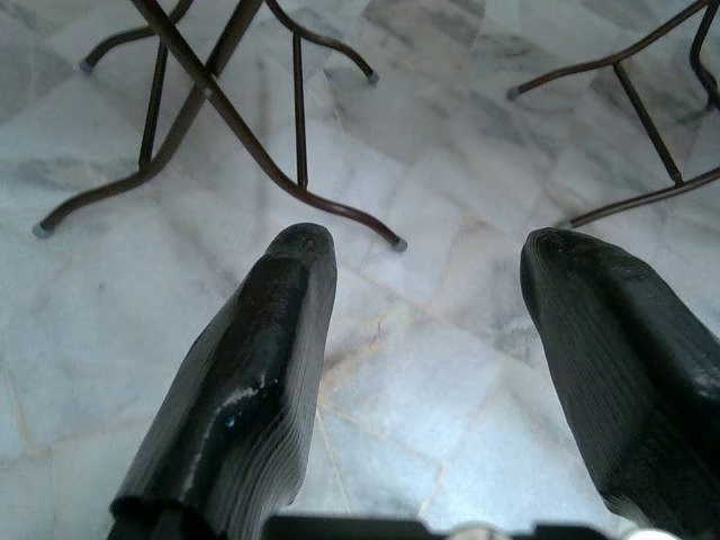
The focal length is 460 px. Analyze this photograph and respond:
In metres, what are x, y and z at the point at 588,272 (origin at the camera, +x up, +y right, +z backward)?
(-0.001, 0.036, -0.072)

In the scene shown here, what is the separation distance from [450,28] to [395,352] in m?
0.916

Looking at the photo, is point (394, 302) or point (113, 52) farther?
point (113, 52)

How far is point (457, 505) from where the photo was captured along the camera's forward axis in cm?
67.8

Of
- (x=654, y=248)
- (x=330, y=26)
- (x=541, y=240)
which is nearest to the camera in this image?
(x=541, y=240)

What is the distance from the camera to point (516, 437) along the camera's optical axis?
0.741 meters

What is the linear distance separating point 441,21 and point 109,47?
81.7cm

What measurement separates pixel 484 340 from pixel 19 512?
0.722 m

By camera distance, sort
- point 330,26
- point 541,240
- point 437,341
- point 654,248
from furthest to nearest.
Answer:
point 330,26
point 654,248
point 437,341
point 541,240

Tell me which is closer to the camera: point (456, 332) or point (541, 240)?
point (541, 240)

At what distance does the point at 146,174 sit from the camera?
697 millimetres

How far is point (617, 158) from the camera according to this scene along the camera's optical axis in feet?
3.546

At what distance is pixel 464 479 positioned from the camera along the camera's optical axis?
69.7 centimetres

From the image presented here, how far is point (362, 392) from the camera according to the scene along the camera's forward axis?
2.422ft

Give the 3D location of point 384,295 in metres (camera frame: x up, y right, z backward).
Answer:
(-0.055, 0.044, -0.824)

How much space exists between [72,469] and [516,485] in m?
0.644

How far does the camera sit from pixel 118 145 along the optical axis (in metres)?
0.877

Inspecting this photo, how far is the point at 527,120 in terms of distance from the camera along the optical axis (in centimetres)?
109.3

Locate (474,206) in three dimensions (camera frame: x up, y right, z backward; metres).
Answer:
(0.120, 0.237, -0.943)

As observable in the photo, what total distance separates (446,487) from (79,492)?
1.684 ft

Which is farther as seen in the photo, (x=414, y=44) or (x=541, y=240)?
(x=414, y=44)

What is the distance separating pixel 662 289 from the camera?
0.066m

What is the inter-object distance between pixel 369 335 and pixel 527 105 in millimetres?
731
